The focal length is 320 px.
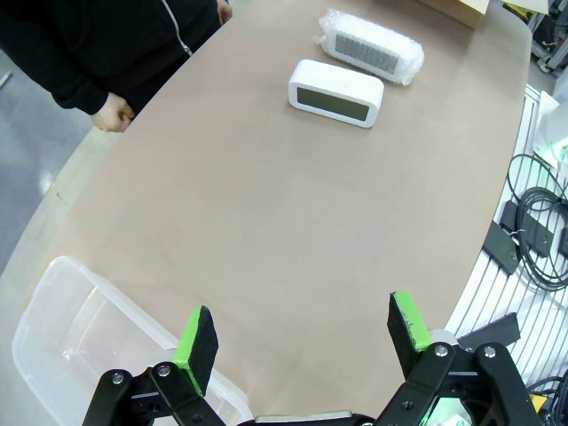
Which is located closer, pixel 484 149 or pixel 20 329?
pixel 20 329

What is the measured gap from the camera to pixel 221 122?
19.49 inches

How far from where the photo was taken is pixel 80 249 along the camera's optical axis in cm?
45.3

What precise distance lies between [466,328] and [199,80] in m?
0.681

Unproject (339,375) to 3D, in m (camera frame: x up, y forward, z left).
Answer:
(-0.211, 0.389, -0.074)

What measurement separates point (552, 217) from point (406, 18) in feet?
1.815

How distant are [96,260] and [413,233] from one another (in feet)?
1.585

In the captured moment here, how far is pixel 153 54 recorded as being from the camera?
0.524 metres

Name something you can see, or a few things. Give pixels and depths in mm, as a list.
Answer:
- bare clock (335, 93): 423 mm

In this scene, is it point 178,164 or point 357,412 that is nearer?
point 357,412

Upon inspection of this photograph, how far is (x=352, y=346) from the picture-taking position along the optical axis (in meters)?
0.398

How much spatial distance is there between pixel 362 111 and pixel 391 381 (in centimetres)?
38.3

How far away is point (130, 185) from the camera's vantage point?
47.6 centimetres

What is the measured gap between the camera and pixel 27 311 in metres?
0.318

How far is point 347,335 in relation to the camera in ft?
1.321

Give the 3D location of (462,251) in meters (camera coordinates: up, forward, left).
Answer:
(-0.050, 0.421, -0.263)

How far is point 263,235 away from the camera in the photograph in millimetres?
444

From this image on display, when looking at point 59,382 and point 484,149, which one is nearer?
point 59,382
